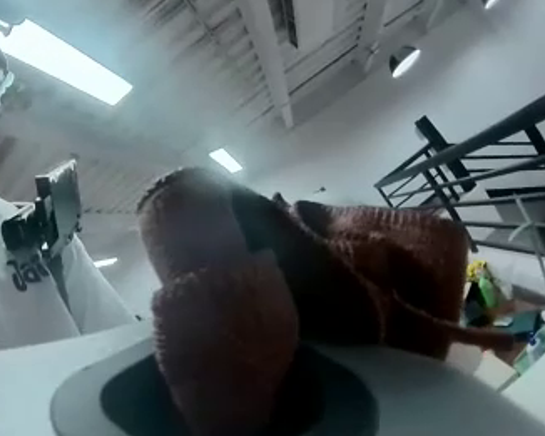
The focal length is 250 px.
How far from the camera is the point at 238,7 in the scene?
1804 mm

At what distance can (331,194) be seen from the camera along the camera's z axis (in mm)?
4687

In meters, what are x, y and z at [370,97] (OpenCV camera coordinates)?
(1.903, -2.192, 4.404)

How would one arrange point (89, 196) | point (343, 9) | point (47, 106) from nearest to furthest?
point (47, 106) → point (343, 9) → point (89, 196)

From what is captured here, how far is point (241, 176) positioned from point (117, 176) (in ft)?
7.910

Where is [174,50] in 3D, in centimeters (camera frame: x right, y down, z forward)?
(-83.0, -149.2, 184.0)

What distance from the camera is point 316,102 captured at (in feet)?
14.973

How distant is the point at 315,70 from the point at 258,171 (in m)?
2.100

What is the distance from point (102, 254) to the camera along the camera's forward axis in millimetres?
4653

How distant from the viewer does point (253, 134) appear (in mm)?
4704

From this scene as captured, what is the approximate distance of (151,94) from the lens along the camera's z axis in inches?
84.29

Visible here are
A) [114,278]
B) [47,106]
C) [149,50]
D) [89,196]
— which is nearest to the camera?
[47,106]

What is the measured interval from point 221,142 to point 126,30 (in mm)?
2828

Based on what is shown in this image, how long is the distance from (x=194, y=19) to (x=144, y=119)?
123.5 centimetres

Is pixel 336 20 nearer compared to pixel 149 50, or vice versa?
pixel 149 50

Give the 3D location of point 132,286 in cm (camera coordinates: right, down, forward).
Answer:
(-292.3, 154.8, 485.5)

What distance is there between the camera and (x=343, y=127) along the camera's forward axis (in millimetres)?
4543

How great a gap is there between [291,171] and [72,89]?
3851 millimetres

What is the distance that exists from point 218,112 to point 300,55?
1426 mm

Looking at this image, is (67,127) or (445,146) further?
(445,146)

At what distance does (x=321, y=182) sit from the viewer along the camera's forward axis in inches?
185.02

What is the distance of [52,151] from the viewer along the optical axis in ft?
6.087
